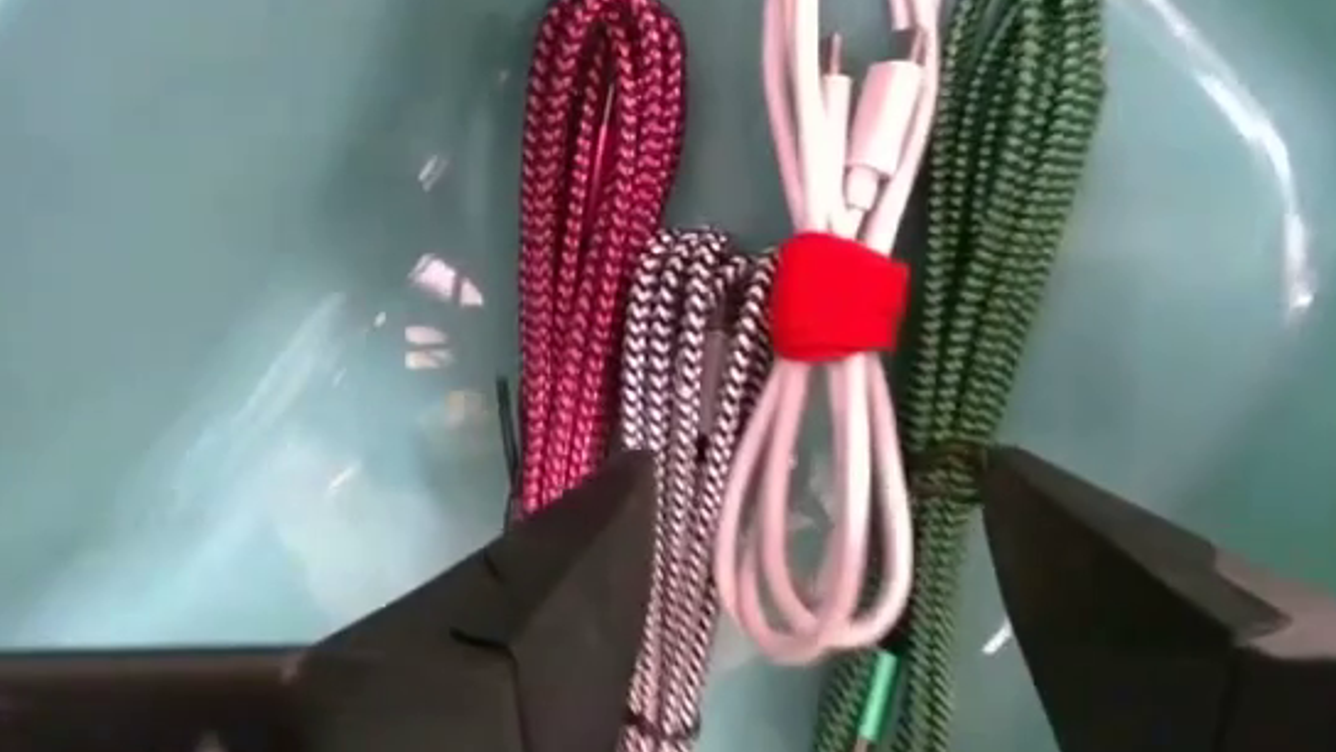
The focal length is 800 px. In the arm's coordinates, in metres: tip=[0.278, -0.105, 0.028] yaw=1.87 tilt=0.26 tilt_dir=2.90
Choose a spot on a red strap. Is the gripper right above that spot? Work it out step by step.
Red strap: pixel (841, 288)
Going straight down, the gripper lands at: (822, 463)
Error right in the picture: about 0.002 m
Error up in the picture: about 0.024 m
Picture right, in the arm's axes = (cos(yaw), sin(yaw)) = (cos(1.87), sin(1.87)) = (-0.295, 0.956)
Picture up, in the arm's axes = (-sin(yaw), cos(yaw)) = (-0.956, -0.295)
Move = error right * picture right + error up * picture up = 0.002 * (-0.295, 0.956) + 0.024 * (-0.956, -0.295) = (-0.024, -0.005) m
Target = tip + move = (0.278, -0.105) + (-0.024, -0.005) = (0.254, -0.110) m
Length of the move = sqrt((-0.024)^2 + (-0.005)^2) = 0.025 m
Lined up (within 0.02 m)? 0.025 >= 0.02, so no
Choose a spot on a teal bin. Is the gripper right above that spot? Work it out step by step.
Teal bin: pixel (239, 60)
Going straight down, the gripper lands at: (822, 463)
Error right in the picture: about -0.087 m
Error up in the picture: about 0.058 m
Picture right, in the arm's axes = (cos(yaw), sin(yaw)) = (cos(1.87), sin(1.87)) = (-0.295, 0.956)
Picture up, in the arm's axes = (-sin(yaw), cos(yaw)) = (-0.956, -0.295)
Move = error right * picture right + error up * picture up = -0.087 * (-0.295, 0.956) + 0.058 * (-0.956, -0.295) = (-0.030, -0.100) m
Target = tip + move = (0.278, -0.105) + (-0.030, -0.100) = (0.248, -0.205) m
Length of the move = sqrt((-0.030)^2 + (-0.100)^2) = 0.104 m
Lined up (within 0.02 m)? 0.104 >= 0.02, so no
